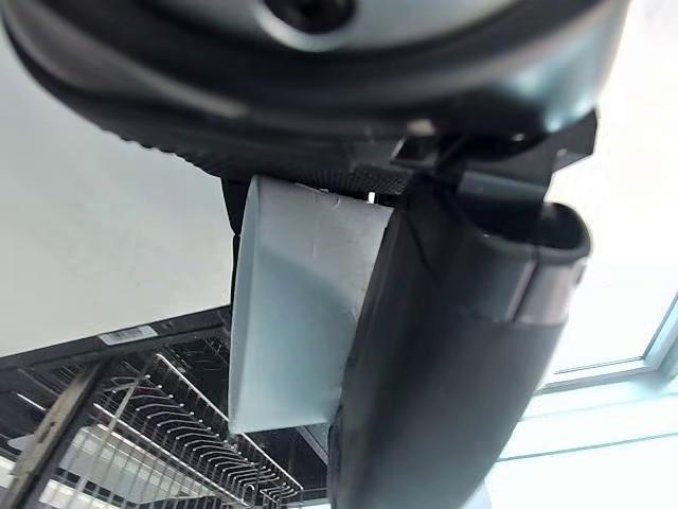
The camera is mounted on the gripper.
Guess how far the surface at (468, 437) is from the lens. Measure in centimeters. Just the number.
6.2

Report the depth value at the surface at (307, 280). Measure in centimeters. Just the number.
8.0

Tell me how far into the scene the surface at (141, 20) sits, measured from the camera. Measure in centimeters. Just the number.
4.0

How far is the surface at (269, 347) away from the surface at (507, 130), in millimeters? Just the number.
68

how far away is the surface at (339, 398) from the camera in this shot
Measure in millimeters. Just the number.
84

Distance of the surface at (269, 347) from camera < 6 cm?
no

